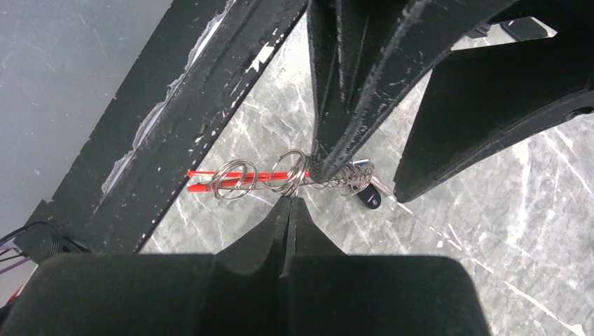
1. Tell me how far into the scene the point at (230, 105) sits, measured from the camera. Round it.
32 cm
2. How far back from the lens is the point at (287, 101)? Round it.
32 cm
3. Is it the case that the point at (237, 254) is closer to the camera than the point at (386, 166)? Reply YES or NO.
YES
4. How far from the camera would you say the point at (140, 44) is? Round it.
32 cm
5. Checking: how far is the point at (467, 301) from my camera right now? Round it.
3 cm
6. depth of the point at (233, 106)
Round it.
32 cm
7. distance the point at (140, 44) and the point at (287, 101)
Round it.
17 cm
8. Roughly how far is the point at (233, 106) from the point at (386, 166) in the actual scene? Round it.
17 cm
